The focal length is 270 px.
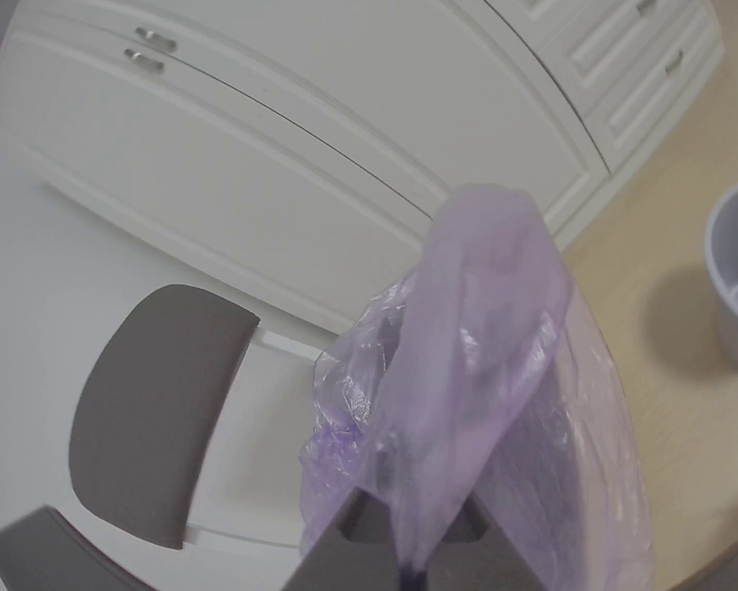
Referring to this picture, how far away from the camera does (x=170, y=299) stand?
400mm

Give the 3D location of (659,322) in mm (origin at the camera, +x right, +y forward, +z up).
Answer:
(563, 333, -51)

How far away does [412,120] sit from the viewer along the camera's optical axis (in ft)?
1.436

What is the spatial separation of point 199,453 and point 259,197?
45.6 centimetres

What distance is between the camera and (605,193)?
50.8 cm

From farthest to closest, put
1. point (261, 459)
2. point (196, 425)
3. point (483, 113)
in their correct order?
1. point (261, 459)
2. point (483, 113)
3. point (196, 425)

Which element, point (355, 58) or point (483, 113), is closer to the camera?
point (355, 58)

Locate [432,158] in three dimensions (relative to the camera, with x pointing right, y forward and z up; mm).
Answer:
(116, 478, 270)

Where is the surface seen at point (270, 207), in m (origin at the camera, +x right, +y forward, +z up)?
(-0.203, 0.525, 0.178)

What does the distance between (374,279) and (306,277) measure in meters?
0.161

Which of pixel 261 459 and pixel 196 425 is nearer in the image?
pixel 196 425

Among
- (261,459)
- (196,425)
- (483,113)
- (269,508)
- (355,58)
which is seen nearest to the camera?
(196,425)

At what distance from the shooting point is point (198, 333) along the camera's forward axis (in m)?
0.394

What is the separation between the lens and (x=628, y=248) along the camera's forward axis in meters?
0.444

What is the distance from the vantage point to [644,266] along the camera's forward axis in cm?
39.6

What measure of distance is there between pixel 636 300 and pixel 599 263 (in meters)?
0.146

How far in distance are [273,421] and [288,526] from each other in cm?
26.4

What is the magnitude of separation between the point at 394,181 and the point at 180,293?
43.8 centimetres

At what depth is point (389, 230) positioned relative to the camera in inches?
22.33

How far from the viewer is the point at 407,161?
48.2 cm

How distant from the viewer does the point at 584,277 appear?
0.531 metres

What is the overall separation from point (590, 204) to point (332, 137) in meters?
0.649

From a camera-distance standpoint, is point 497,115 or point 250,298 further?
point 250,298
